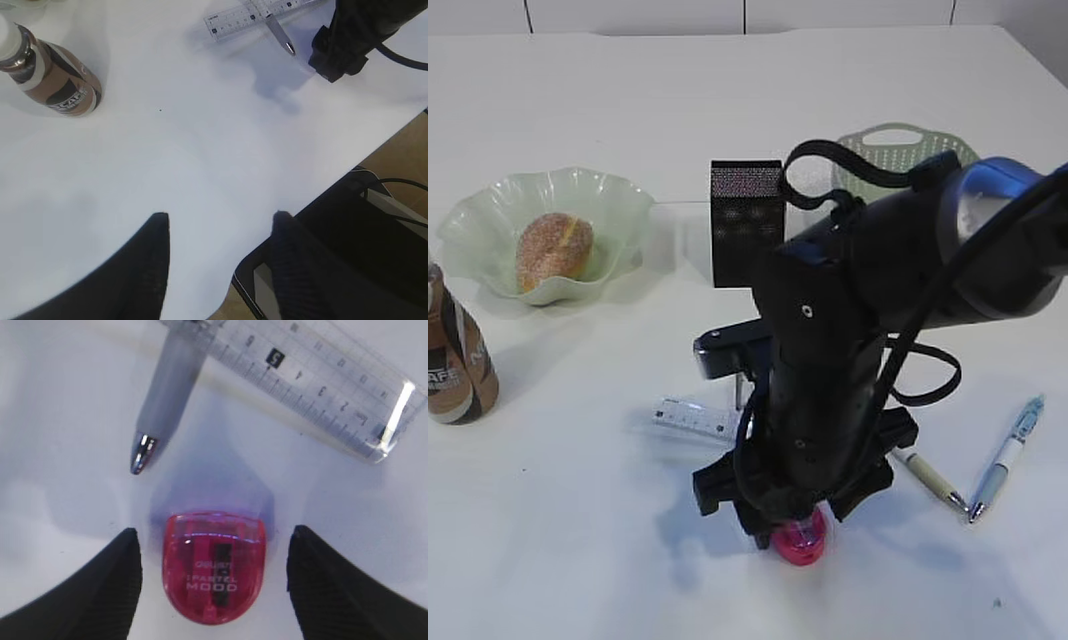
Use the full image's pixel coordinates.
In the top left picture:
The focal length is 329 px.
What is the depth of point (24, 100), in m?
0.38
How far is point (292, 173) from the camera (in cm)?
38.3
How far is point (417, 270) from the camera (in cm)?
49.6
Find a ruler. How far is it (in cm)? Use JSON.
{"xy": [258, 16], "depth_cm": 39.7}
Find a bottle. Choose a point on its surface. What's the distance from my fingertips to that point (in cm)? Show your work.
Where the fingertips would meet: at (220, 235), depth: about 12.0 cm
Bottle: at (50, 76), depth: about 27.9 cm
Ahead = object depth - fingertip depth = 27.9 - 12.0 = 15.9 cm
Right of the fingertips: about -14.0 cm
Down from the fingertips: about -9.3 cm
Distance = sqrt(ahead^2 + right^2 + down^2) = sqrt(15.9^2 + (-14.0)^2 + (-9.3)^2) = 23.1 cm
